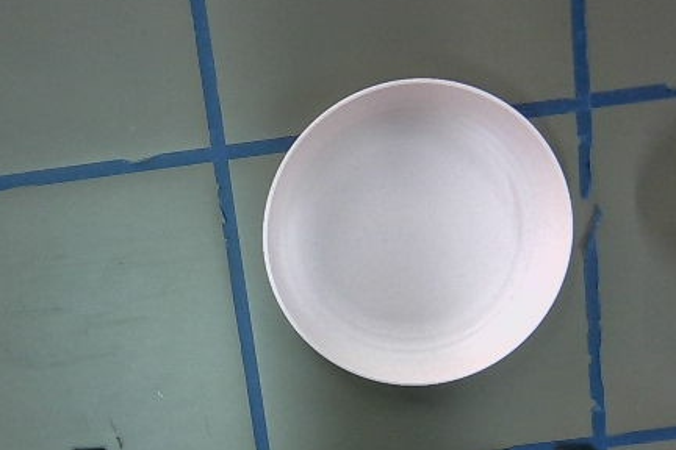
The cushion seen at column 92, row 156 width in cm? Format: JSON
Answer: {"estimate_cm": null}
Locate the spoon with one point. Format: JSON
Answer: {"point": null}
